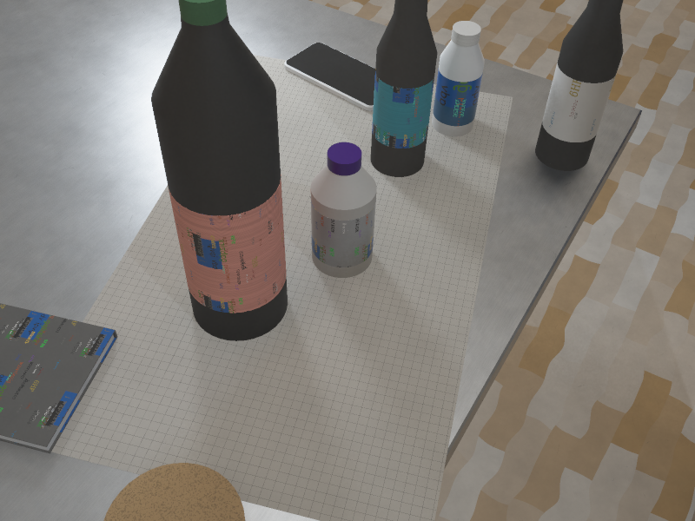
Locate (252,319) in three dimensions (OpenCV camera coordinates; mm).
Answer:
(-83, 52, 672)

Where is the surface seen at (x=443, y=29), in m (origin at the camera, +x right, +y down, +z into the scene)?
(0.281, -0.675, 2.264)

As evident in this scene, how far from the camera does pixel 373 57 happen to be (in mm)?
1002

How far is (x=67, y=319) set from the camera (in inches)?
27.14

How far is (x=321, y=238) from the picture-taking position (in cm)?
71.3

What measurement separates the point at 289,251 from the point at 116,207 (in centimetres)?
19.2

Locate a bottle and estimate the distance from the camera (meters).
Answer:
[459,81], 0.839 meters

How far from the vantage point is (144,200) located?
811 mm

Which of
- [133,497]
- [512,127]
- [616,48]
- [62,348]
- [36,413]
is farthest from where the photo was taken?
[512,127]

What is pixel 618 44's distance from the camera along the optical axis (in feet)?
2.479

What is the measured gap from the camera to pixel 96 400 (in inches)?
25.39

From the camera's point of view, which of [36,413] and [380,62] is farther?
[380,62]

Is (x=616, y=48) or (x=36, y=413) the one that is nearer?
(x=36, y=413)

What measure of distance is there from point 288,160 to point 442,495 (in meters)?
0.690

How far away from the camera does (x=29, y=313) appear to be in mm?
691

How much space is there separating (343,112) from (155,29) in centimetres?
30.7

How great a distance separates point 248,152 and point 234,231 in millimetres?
74

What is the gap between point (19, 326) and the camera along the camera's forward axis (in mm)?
681

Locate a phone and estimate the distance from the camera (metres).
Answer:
(335, 74), 0.960 metres
